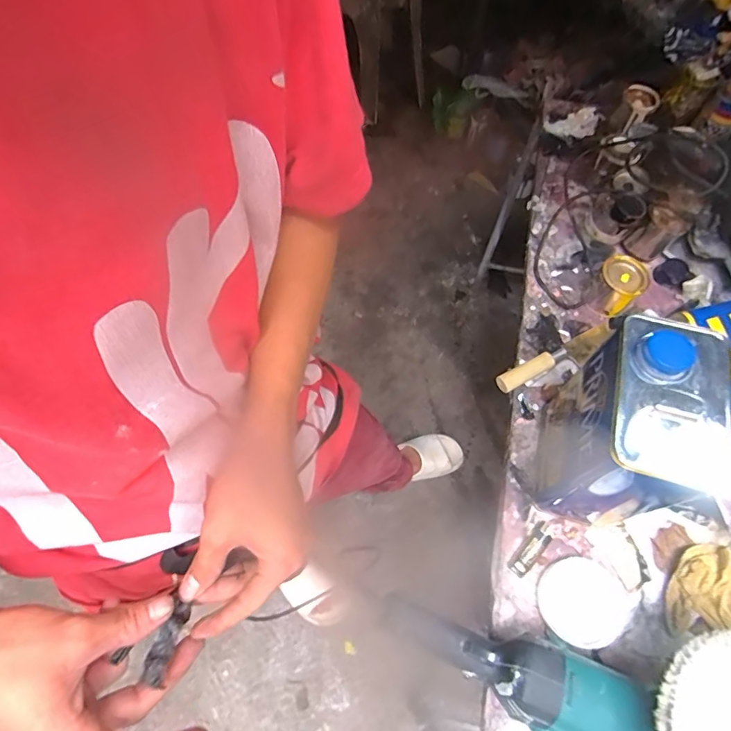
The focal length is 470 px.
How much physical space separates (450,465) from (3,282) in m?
1.240

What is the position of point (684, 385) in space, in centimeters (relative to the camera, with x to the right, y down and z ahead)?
(31.1, 1.9, 46.0)

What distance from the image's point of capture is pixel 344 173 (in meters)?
0.332

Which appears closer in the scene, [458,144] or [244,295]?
[244,295]

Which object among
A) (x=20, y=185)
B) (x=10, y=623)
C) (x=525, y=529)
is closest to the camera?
(x=20, y=185)

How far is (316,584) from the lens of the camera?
110.5 cm

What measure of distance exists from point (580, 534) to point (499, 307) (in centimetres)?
110.3

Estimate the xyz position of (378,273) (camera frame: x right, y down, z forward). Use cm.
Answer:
(4.7, -33.9, 173.7)

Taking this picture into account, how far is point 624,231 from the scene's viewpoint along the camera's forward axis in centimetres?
80.3

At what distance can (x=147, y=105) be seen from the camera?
0.196 metres

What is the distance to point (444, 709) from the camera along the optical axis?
103.6 cm

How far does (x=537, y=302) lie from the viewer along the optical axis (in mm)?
804

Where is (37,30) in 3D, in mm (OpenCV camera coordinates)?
(-107, -109, 153)

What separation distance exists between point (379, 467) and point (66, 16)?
2.205ft

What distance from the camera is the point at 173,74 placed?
0.199 m

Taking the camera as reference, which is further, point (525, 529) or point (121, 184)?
point (525, 529)

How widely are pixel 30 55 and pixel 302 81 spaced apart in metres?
0.173

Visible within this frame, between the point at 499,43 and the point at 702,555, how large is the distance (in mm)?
2121

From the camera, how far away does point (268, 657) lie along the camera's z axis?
1.152 m

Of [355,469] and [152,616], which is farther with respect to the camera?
[355,469]

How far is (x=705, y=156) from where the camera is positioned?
844 millimetres

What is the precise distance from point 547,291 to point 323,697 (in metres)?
1.034

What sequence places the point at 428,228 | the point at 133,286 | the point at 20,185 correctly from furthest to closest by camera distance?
the point at 428,228, the point at 133,286, the point at 20,185
